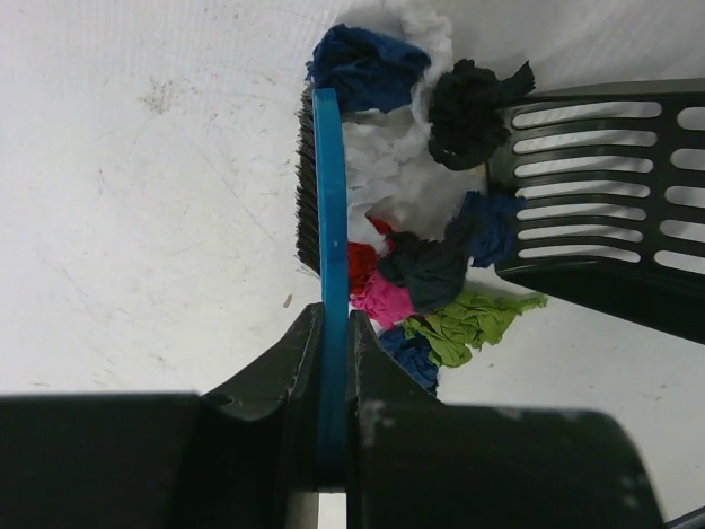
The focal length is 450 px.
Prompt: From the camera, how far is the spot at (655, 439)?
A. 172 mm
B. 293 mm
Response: B.

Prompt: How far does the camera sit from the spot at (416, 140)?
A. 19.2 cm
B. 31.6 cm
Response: A.

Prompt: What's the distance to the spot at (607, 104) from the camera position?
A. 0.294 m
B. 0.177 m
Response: B.

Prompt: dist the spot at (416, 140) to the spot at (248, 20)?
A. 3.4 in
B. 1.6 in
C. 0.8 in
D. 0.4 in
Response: A.

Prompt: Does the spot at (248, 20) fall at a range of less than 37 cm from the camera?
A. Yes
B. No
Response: A.

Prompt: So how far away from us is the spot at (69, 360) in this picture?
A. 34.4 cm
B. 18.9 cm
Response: A.

